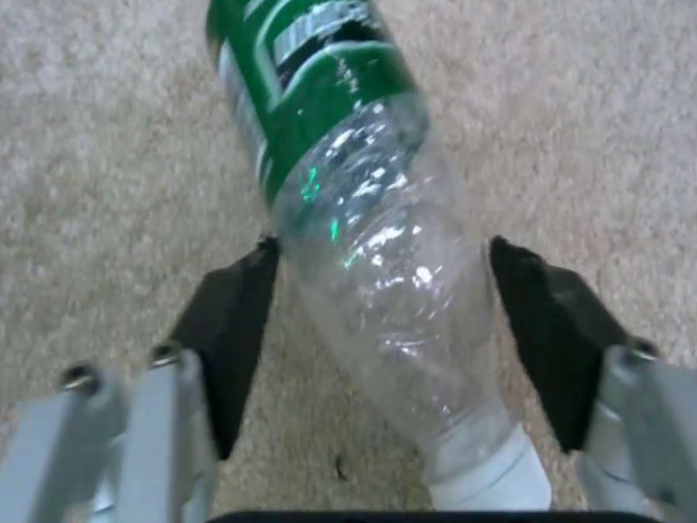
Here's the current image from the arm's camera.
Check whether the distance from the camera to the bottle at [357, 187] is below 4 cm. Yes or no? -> No.
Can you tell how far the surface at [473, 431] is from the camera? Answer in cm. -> 9.3 cm.
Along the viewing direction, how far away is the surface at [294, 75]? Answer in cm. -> 10.5 cm.
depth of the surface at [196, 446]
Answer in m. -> 0.075 m.
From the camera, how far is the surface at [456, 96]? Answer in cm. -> 15.5 cm.
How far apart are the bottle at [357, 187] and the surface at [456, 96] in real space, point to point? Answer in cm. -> 7.7 cm.
